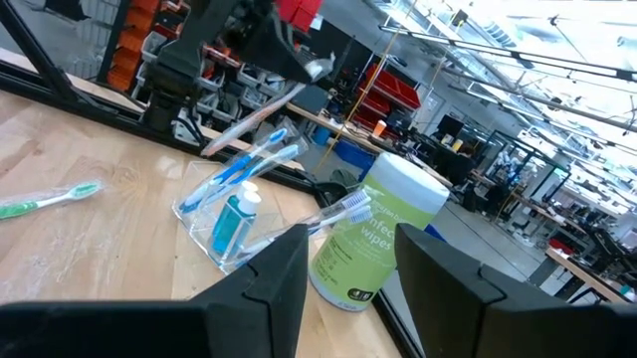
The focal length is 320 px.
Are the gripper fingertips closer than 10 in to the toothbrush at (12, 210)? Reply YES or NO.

NO.

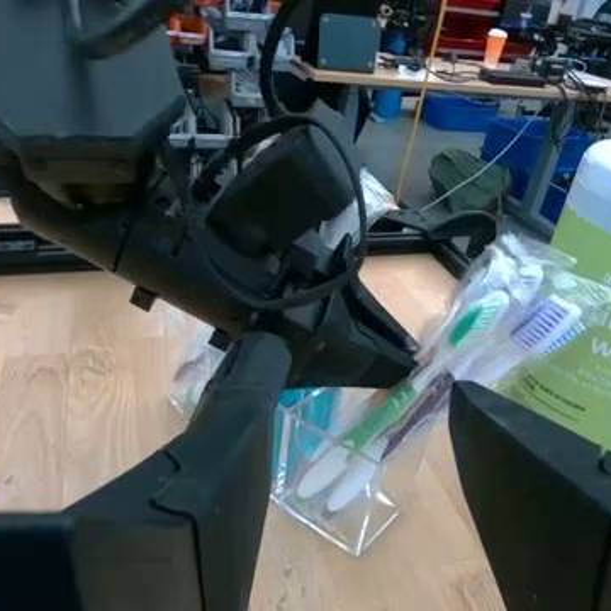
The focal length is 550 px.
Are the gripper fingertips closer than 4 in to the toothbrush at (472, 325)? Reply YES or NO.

NO.

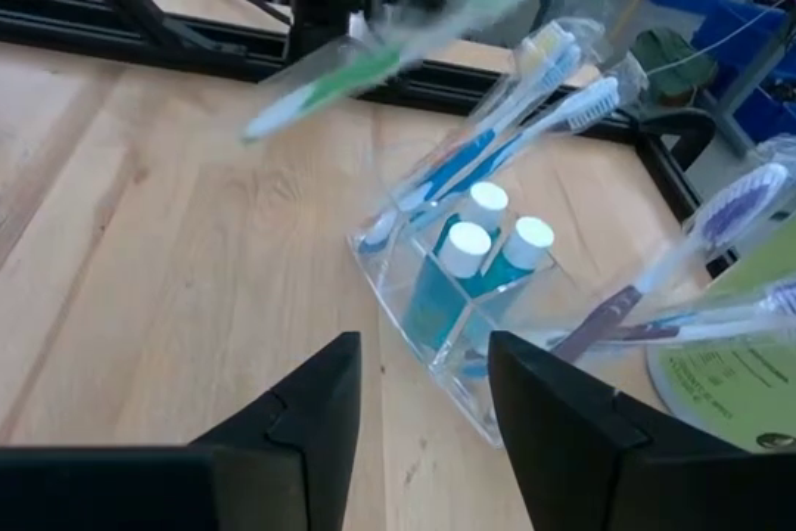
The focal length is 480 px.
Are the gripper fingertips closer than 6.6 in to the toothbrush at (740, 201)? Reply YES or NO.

YES.

